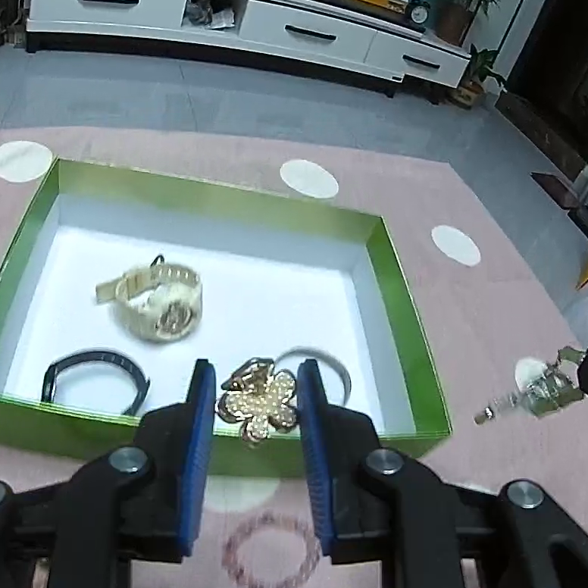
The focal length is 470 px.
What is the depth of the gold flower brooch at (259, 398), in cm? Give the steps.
True size ≈ 2.1 cm
Edges: (233, 372), (290, 430)
Size in the image = √((290 - 233)² + (430 - 372)²) = 81 px
Distance = focal length × true size / size in the image = 470 × 2.1 / 81 = 12.2 cm
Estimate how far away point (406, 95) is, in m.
2.232
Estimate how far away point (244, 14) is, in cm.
166.6
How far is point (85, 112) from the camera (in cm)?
134.4
